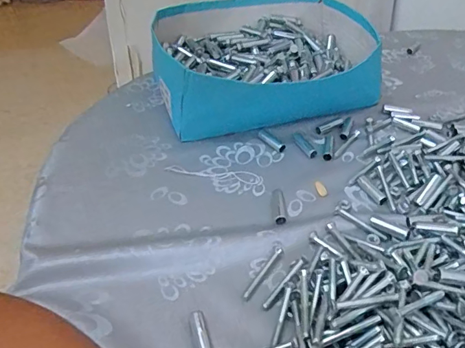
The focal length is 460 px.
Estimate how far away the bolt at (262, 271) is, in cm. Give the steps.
Endpoints: (282, 247), (244, 300)
Actual size ≈ 5.7 cm
Size in the image = √((282 − 244)² + (300 − 247)²) = 65 px
Depth = focal length × actual size ÷ size in the image = 460 × 5.7 ÷ 65 = 40.3 cm
